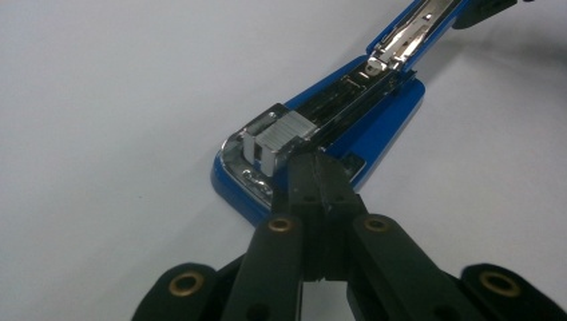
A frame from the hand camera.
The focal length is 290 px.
- pixel (28, 131) depth estimate: 14.0 cm
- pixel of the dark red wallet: not in this picture
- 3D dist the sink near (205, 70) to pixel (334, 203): not found
